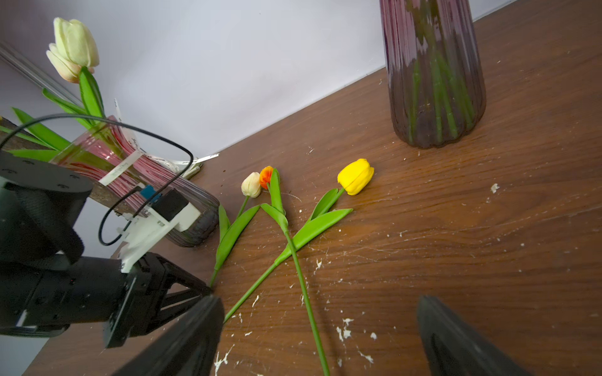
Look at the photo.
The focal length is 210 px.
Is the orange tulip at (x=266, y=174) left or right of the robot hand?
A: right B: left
B
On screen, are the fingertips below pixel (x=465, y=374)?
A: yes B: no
B
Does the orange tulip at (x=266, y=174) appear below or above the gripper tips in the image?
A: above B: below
A
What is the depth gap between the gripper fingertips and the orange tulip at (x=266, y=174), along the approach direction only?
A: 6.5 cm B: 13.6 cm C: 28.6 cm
C
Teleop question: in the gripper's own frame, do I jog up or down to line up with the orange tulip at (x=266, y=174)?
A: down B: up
A
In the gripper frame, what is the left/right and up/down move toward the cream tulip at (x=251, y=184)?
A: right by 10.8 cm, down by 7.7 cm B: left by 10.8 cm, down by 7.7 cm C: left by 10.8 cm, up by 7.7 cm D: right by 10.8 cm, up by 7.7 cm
B
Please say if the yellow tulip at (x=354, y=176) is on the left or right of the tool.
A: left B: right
B
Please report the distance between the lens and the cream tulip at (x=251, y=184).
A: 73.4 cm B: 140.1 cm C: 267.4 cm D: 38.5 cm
D
